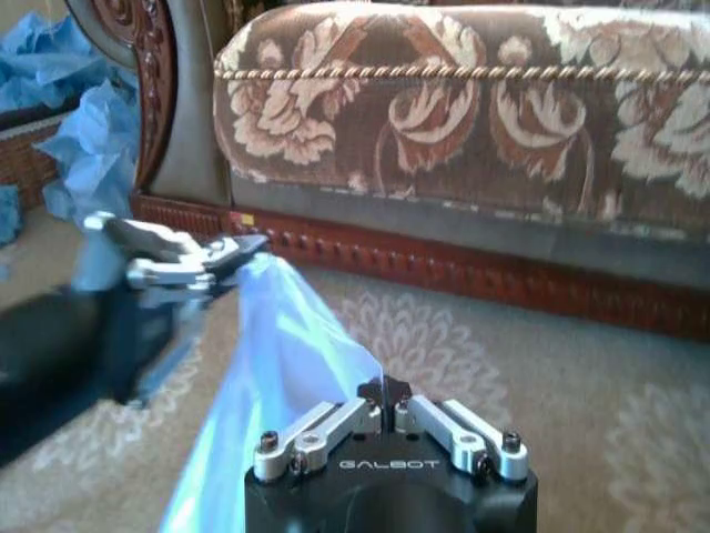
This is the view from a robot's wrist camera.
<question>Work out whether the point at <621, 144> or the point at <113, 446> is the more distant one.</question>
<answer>point at <113, 446></answer>
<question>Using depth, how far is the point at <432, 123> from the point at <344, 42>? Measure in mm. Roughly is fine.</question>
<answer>170</answer>
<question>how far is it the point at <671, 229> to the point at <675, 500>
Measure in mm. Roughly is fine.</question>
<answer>327</answer>
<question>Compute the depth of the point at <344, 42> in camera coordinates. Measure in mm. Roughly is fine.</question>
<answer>571</answer>
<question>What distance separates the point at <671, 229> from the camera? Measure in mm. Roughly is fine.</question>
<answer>532</answer>
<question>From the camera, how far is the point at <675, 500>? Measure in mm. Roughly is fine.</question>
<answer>575</answer>
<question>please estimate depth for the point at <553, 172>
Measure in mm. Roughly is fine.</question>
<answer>540</answer>
